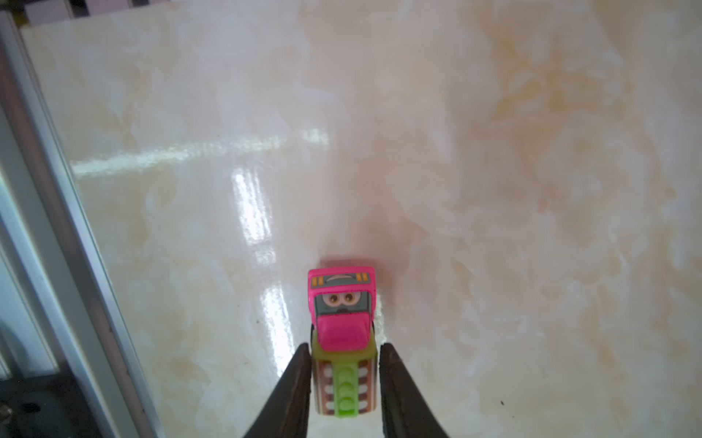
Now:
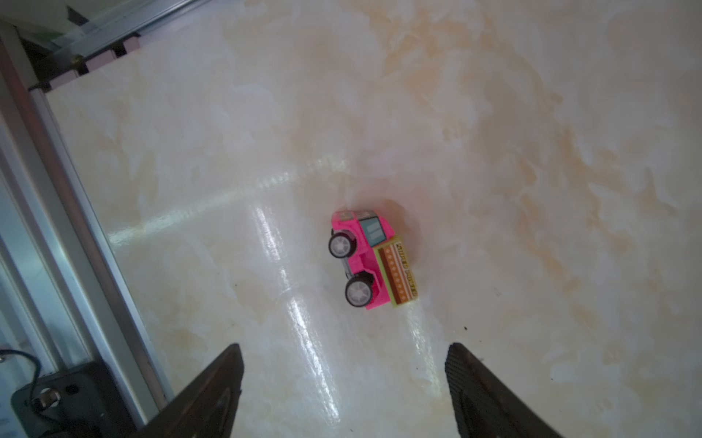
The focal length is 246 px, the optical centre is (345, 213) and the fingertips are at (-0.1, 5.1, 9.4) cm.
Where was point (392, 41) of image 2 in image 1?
[511, 82]
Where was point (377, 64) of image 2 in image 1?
[487, 105]
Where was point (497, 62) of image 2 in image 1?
[622, 136]
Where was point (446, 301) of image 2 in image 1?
[489, 375]
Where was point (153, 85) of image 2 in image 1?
[187, 58]
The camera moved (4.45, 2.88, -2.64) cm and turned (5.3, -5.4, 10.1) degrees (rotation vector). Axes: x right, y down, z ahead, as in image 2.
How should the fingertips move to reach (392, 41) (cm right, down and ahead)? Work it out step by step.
Match in image 1: (511, 82)
Lens distortion: small
Without the rotation = (511, 82) rotated by (-5.3, 5.4, -10.1) degrees = (513, 74)
Disparity in x = 513 − 392 = 121 px
Pixels from centre = 513 − 345 = 168 px
Depth = (focal length × move right − pixels from centre × move ahead) ÷ disparity = (246 × 4.45 − 168 × (-2.64)) ÷ 121 = (1094.7 − (-443.52)) ÷ 121 = 1538.22 ÷ 121 = 12.7 cm
Right of the camera ≈ 2.4 cm
Down from the camera ≈ -8.4 cm
From the fingertips = (right, down, depth) − fingertips = (2.4, -8.4, 12.7) − (-0.1, 5.1, 9.4) = (2.5, -13.5, 3.3) cm
Between the fingers? no
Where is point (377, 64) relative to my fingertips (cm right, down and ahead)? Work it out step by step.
Match in image 1: (487, 105)
Lens distortion: small
Without the rotation = (487, 105) rotated by (-5.3, 5.4, -10.1) degrees = (493, 101)
Disparity in x = 493 − 377 = 116 px
Pixels from centre = 493 − 345 = 148 px
Depth = (focal length × move right − pixels from centre × move ahead) ÷ disparity = (246 × 4.45 − 148 × (-2.64)) ÷ 116 = (1094.7 − (-390.72)) ÷ 116 = 1485.42 ÷ 116 = 12.8 cm
Right of the camera ≈ 1.7 cm
Down from the camera ≈ -7.3 cm
From the fingertips = (right, down, depth) − fingertips = (1.7, -7.3, 12.8) − (-0.1, 5.1, 9.4) = (1.8, -12.4, 3.4) cm
Between the fingers? no
